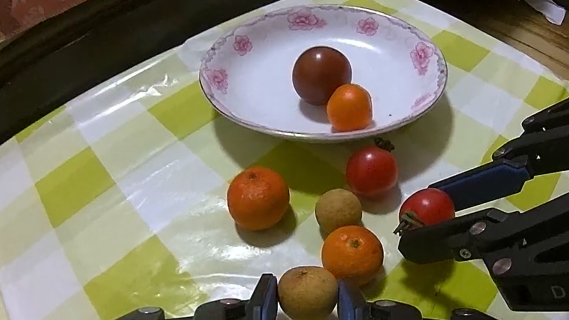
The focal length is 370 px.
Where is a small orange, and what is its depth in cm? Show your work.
Pixel: (349, 107)
Edge pixels: (326, 110), (371, 104)
Size in pixels = √((371 − 326)² + (110 − 104)²) = 45 px
Physical size ≈ 2.9 cm
Distance from the camera = focal length × physical size ÷ size in pixels = 370 × 2.9 ÷ 45 = 23.8 cm
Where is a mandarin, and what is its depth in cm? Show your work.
Pixel: (258, 198)
Edge pixels: (251, 167), (265, 230)
Size in pixels = √((265 − 251)² + (230 − 167)²) = 65 px
Physical size ≈ 3.5 cm
Distance from the camera = focal length × physical size ÷ size in pixels = 370 × 3.5 ÷ 65 = 19.9 cm
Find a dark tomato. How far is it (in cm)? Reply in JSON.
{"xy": [322, 74], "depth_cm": 23.7}
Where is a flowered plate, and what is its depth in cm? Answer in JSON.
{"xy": [225, 86], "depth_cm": 26.2}
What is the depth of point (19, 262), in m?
0.186
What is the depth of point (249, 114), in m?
0.251
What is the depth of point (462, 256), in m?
0.142
